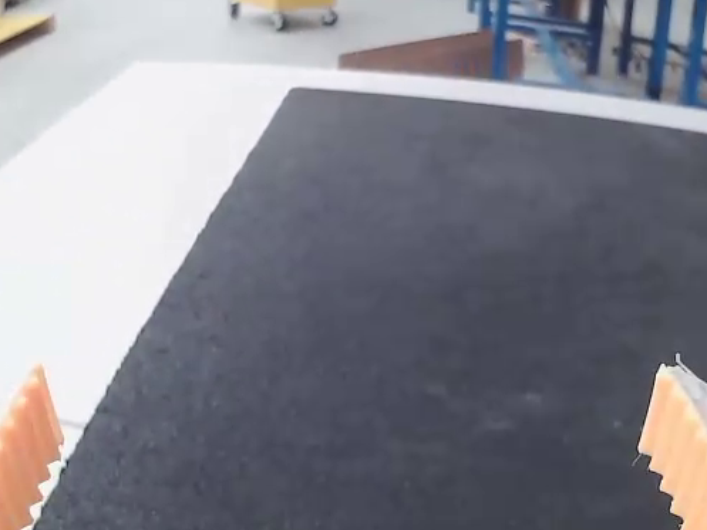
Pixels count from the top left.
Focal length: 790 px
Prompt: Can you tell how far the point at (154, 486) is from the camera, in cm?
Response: 35.8cm

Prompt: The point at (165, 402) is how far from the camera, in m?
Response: 0.416m

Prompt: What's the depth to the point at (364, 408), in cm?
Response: 42.1cm

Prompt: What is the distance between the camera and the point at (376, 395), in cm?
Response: 43.1cm

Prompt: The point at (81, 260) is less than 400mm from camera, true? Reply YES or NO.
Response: NO

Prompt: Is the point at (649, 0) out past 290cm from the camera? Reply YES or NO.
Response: YES

